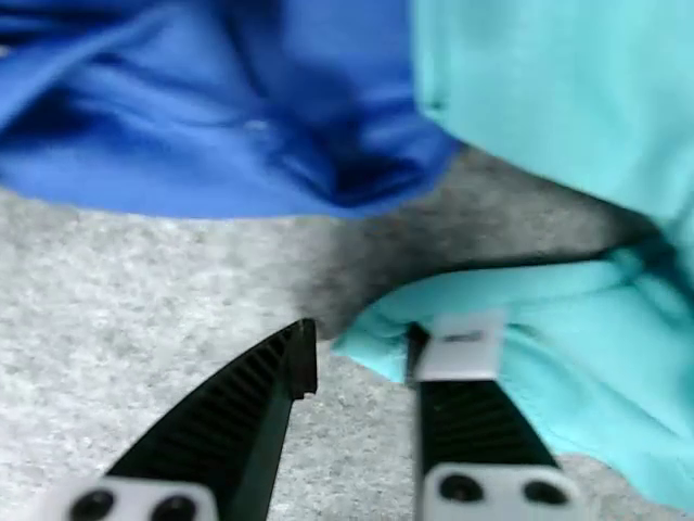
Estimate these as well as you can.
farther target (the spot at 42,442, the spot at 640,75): The spot at 42,442.
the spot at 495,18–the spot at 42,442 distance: 16.4 centimeters.
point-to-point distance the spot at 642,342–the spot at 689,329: 1.0 centimeters.
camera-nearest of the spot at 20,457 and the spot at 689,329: The spot at 689,329.
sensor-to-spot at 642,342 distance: 11.2 centimeters.
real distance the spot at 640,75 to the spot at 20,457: 19.2 centimeters.
